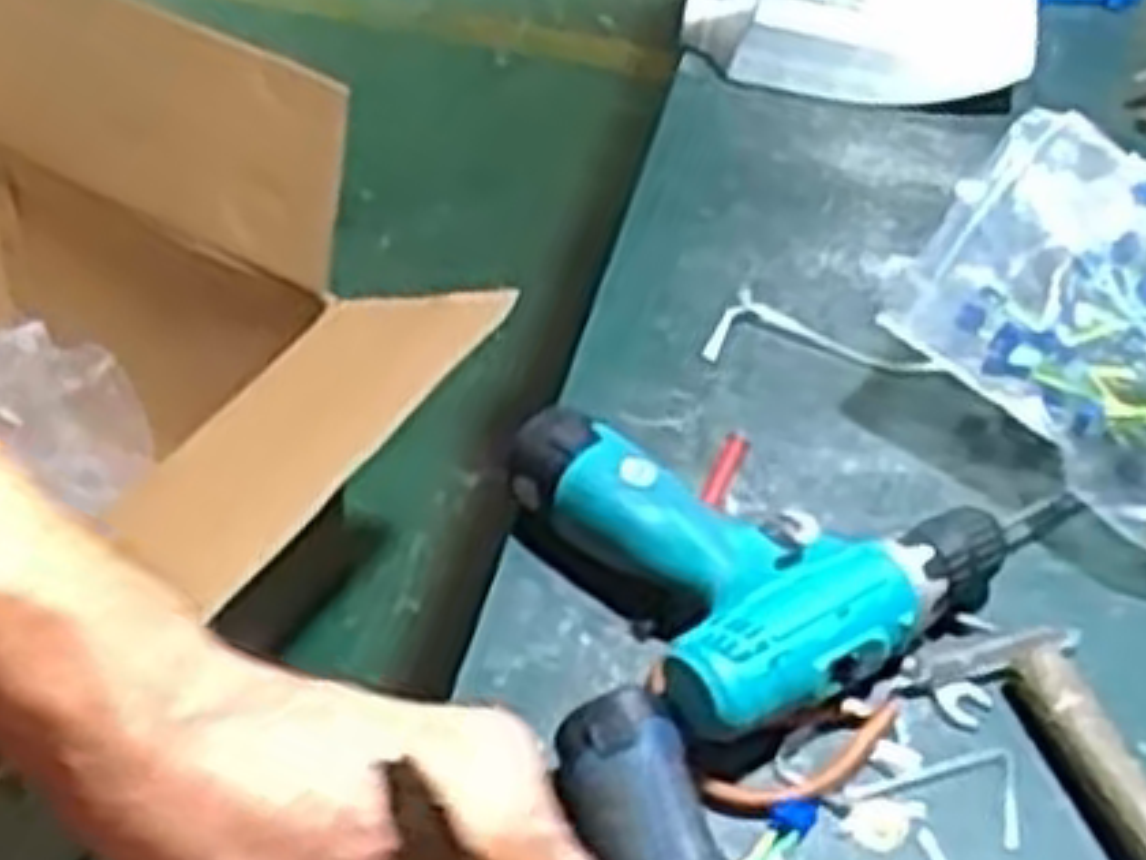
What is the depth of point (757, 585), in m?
0.843
